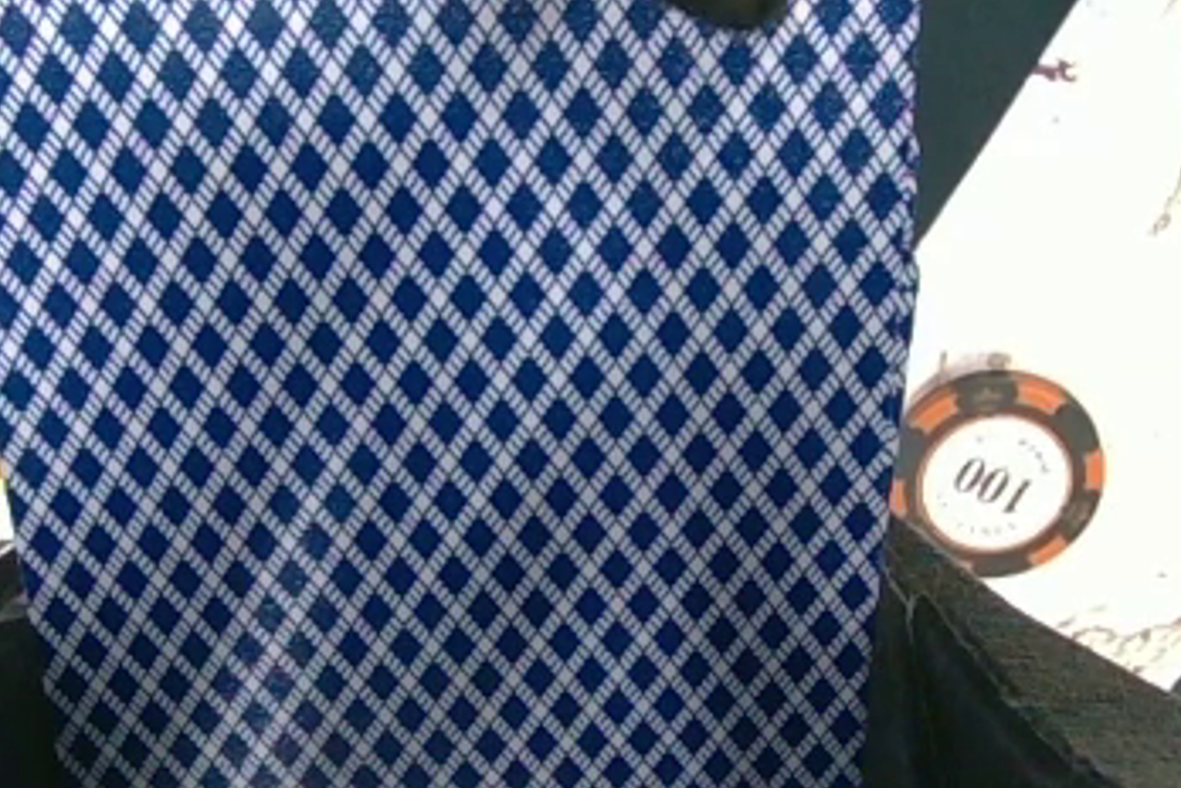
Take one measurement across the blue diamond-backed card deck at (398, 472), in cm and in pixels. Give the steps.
Real size: about 6.3 cm
Edges: (8, 472), (890, 472)
Size in the image = 890 - 8 = 882 px
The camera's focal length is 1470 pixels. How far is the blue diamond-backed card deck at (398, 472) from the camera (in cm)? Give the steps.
Depth = focal length * real size / size in the image = 1470 * 6.3 / 882 = 10.5 cm
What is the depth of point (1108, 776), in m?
0.078
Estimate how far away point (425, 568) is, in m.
0.107
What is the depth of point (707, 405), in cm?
10.3
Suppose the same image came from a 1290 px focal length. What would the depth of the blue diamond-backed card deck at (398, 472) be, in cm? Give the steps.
Depth = focal length * real size / size in the image = 1290 * 6.3 / 882 = 9.2 cm
